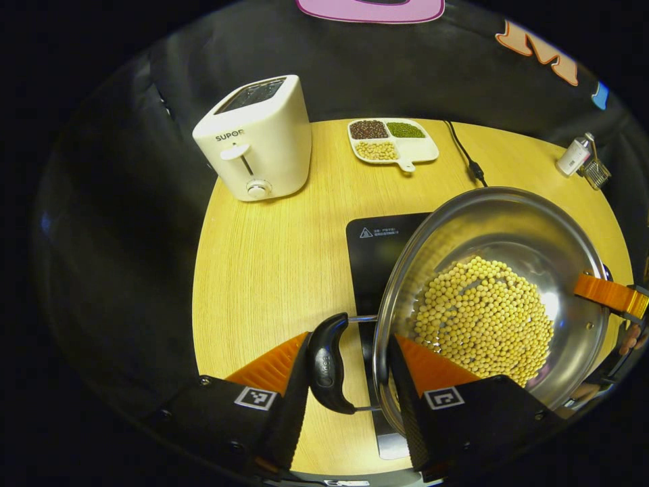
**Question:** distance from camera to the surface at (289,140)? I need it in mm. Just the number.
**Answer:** 219

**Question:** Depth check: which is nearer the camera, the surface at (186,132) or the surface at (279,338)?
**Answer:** surface at (279,338)

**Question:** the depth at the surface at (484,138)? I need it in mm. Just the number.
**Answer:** 330

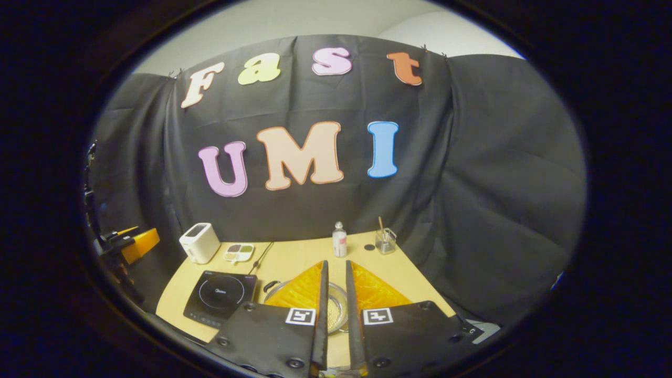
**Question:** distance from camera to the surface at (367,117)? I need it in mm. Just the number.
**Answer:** 798

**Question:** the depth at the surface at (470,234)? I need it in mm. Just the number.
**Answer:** 718

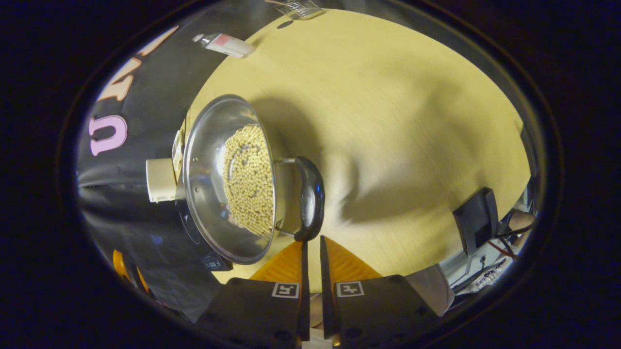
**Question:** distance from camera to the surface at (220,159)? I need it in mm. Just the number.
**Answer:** 288

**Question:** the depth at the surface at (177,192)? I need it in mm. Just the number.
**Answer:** 404

